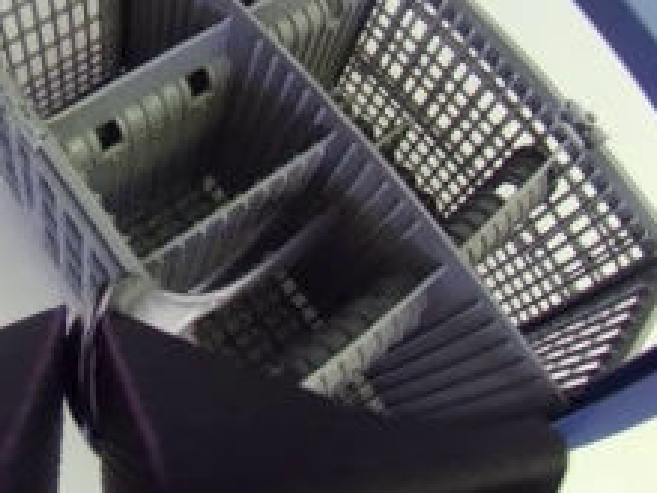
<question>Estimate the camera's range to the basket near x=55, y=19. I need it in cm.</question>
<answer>22.4</answer>
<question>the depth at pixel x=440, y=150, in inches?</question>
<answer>10.4</answer>
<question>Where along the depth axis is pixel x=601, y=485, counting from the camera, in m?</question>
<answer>0.311</answer>
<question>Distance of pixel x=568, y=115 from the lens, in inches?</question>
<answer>8.8</answer>
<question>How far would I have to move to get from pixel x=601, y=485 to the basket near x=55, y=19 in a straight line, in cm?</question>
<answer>32.9</answer>
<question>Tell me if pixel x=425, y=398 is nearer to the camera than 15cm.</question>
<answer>no</answer>
